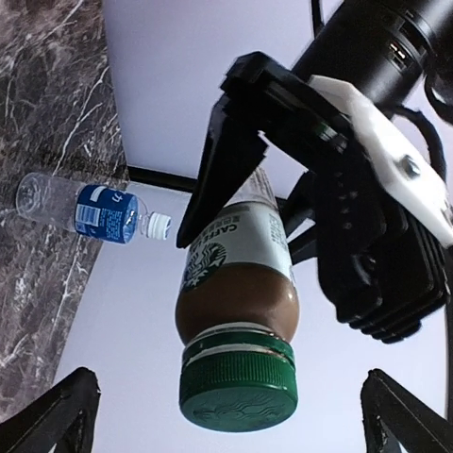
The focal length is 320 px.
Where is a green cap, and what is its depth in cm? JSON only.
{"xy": [240, 389], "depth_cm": 9.0}
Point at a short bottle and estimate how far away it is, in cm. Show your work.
Position in the image: (103, 212)
Edge pixels: (87, 235), (99, 185)
Span in pixels = √((99 − 87)² + (235 − 185)²) = 51 px
Actual span ≈ 6.2 cm
Depth = focal length × actual span / span in pixels = 320 × 6.2 / 51 = 38.9 cm
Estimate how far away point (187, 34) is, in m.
0.498
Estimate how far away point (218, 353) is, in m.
0.098
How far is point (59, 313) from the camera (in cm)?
54.8
